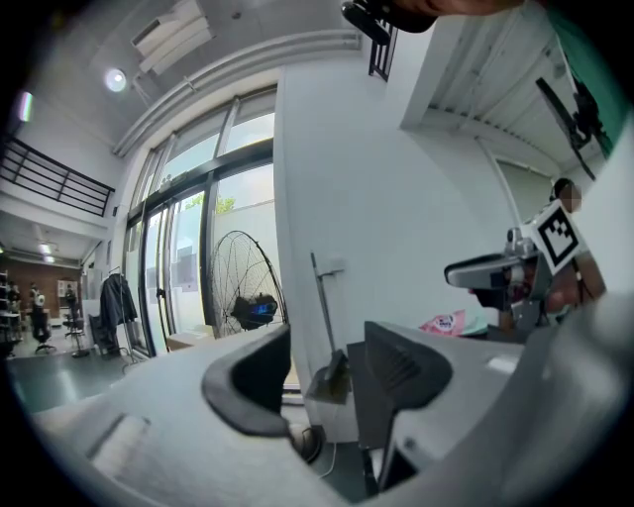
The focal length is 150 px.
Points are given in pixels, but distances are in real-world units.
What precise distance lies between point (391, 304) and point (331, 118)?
1.633 m

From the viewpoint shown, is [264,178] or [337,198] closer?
[337,198]

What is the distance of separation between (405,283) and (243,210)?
62.75 inches

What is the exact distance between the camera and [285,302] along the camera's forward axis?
0.909m

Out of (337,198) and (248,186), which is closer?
(337,198)

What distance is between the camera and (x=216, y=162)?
1.472 metres

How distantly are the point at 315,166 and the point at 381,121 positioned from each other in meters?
0.827

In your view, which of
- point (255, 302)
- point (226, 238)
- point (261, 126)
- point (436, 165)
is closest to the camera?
point (255, 302)

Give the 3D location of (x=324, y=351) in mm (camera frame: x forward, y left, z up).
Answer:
(851, -12, -652)

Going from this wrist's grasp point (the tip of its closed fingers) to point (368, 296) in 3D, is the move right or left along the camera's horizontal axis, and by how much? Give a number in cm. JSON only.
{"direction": "right", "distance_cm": 27.8}

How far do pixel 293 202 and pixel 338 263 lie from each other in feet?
1.741

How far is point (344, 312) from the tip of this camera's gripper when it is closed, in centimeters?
86.3

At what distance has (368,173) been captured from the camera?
3.305 ft

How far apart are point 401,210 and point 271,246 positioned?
1088 mm

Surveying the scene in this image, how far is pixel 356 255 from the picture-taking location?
36.82 inches

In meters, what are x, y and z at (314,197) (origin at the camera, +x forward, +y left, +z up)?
(1.013, 0.056, 0.368)

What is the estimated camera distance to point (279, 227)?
989 mm

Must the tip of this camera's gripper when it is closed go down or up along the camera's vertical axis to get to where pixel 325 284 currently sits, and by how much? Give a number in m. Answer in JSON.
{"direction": "down", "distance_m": 0.167}

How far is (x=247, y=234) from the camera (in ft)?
4.475

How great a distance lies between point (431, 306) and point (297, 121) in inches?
74.83

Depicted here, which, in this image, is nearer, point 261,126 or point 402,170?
point 402,170

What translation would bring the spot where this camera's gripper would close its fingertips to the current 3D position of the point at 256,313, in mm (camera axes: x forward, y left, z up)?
(561, 336, -262)

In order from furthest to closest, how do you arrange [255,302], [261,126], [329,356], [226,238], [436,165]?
1. [261,126]
2. [226,238]
3. [436,165]
4. [329,356]
5. [255,302]

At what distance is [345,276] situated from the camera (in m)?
0.922

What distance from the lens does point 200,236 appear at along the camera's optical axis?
1.387 metres

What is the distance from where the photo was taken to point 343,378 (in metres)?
0.698

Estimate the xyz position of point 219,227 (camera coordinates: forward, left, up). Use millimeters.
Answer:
(1428, 1120, 246)
